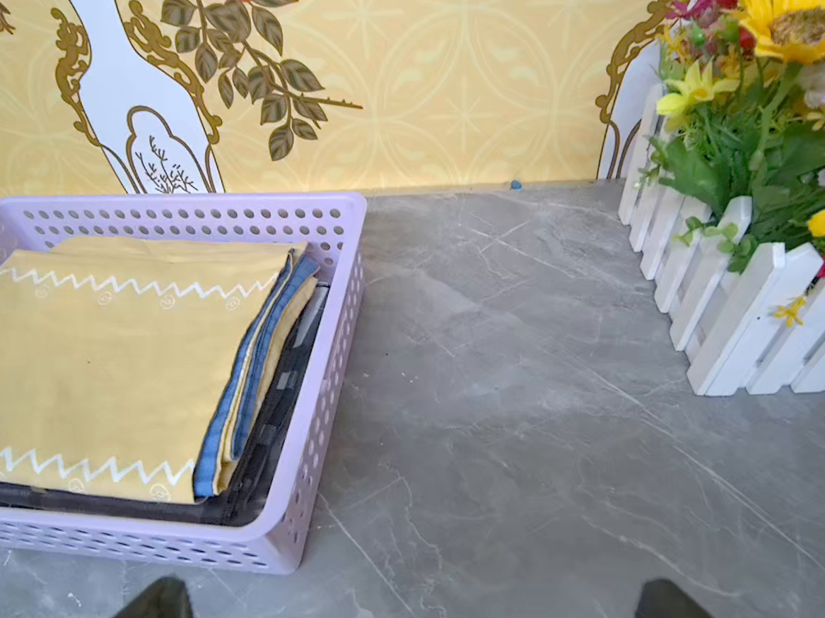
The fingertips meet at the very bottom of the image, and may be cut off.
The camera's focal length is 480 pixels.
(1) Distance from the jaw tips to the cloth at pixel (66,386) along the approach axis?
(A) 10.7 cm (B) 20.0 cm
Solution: (B)
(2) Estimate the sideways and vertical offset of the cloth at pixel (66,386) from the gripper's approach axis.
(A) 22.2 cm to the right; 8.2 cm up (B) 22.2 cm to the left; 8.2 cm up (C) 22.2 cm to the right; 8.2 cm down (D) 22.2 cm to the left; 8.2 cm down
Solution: (D)
